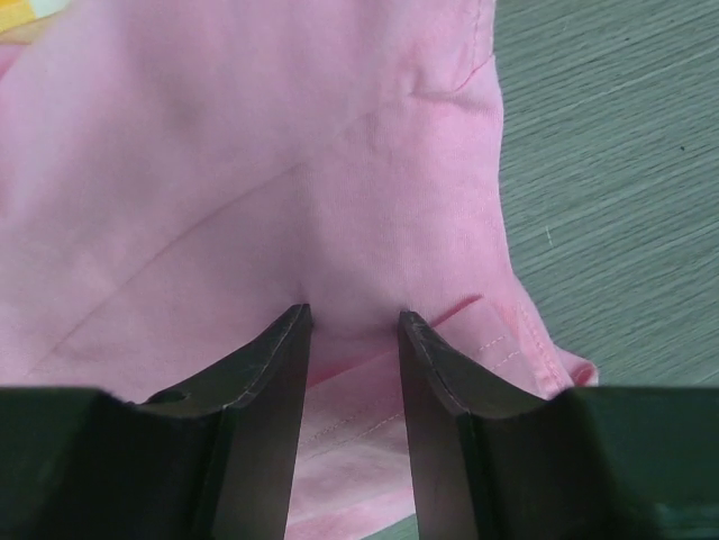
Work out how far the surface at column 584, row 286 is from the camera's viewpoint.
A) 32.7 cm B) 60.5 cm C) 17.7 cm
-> C) 17.7 cm
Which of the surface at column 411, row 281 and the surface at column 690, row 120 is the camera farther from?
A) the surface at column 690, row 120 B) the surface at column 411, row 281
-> A) the surface at column 690, row 120
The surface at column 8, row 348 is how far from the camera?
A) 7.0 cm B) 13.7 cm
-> B) 13.7 cm
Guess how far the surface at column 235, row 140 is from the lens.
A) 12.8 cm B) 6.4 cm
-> A) 12.8 cm
